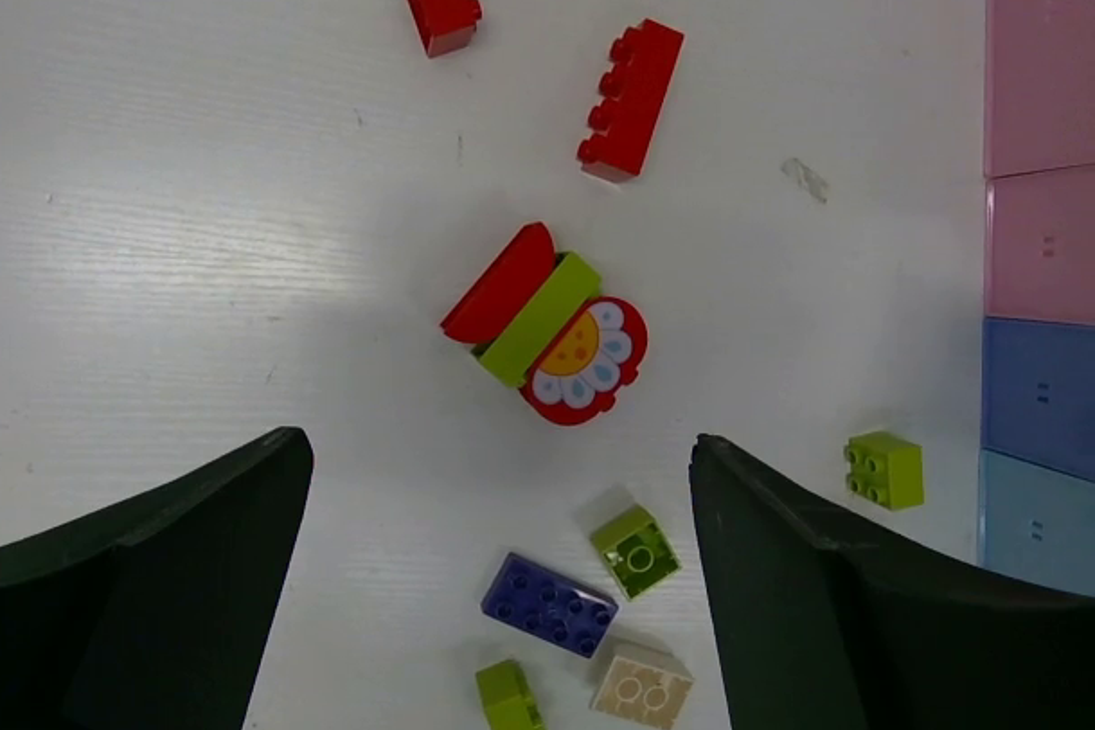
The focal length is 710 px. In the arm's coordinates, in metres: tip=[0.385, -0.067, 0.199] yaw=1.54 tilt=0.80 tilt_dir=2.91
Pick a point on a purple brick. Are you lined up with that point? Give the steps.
Purple brick: at (549, 603)
Where the gripper would land if lowered straight down: (426, 364)
Error right in the image ≈ 0.059 m
Error up in the image ≈ -0.118 m
Image right, in the arm's axes = (cos(yaw), sin(yaw)) = (cos(1.54), sin(1.54)) = (0.031, 1.000)
Image up, in the arm's axes = (-sin(yaw), cos(yaw)) = (-1.000, 0.031)
Move = error right · image right + error up · image up = 0.059 · (0.031, 1.000) + (-0.118) · (-1.000, 0.031) = (0.120, 0.055) m
Goal = tip + move = (0.385, -0.067) + (0.120, 0.055) = (0.505, -0.012) m
Distance to move = √(0.120² + 0.055²) = 0.132 m
Lined up (within 0.02 m)? 0.132 ≥ 0.02, so no
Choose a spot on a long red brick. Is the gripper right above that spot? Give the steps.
Long red brick: at (632, 97)
Where the gripper would land if lowered straight down: (426, 364)
Error right in the image ≈ 0.085 m
Error up in the image ≈ 0.117 m
Image right, in the arm's axes = (cos(yaw), sin(yaw)) = (cos(1.54), sin(1.54)) = (0.031, 1.000)
Image up, in the arm's axes = (-sin(yaw), cos(yaw)) = (-1.000, 0.031)
Move = error right · image right + error up · image up = 0.085 · (0.031, 1.000) + 0.117 · (-1.000, 0.031) = (-0.114, 0.089) m
Goal = tip + move = (0.385, -0.067) + (-0.114, 0.089) = (0.271, 0.022) m
Distance to move = √((-0.114)² + 0.089²) = 0.145 m
Lined up (within 0.02 m)? 0.145 ≥ 0.02, so no
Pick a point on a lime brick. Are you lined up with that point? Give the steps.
Lime brick: at (637, 547)
Where the gripper would land if lowered straight down: (426, 364)
Error right in the image ≈ 0.100 m
Error up in the image ≈ -0.089 m
Image right, in the arm's axes = (cos(yaw), sin(yaw)) = (cos(1.54), sin(1.54)) = (0.031, 1.000)
Image up, in the arm's axes = (-sin(yaw), cos(yaw)) = (-1.000, 0.031)
Move = error right · image right + error up · image up = 0.100 · (0.031, 1.000) + (-0.089) · (-1.000, 0.031) = (0.092, 0.097) m
Goal = tip + move = (0.385, -0.067) + (0.092, 0.097) = (0.477, 0.030) m
Distance to move = √(0.092² + 0.097²) = 0.134 m
Lined up (within 0.02 m)? 0.134 ≥ 0.02, so no
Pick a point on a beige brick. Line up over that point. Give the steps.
Beige brick: at (642, 685)
Where the gripper would land if lowered straight down: (426, 364)
Error right in the image ≈ 0.106 m
Error up in the image ≈ -0.163 m
Image right, in the arm's axes = (cos(yaw), sin(yaw)) = (cos(1.54), sin(1.54)) = (0.031, 1.000)
Image up, in the arm's axes = (-sin(yaw), cos(yaw)) = (-1.000, 0.031)
Move = error right · image right + error up · image up = 0.106 · (0.031, 1.000) + (-0.163) · (-1.000, 0.031) = (0.166, 0.101) m
Goal = tip + move = (0.385, -0.067) + (0.166, 0.101) = (0.551, 0.034) m
Distance to move = √(0.166² + 0.101²) = 0.194 m
Lined up to begin with (within 0.02 m)? 0.194 ≥ 0.02, so no
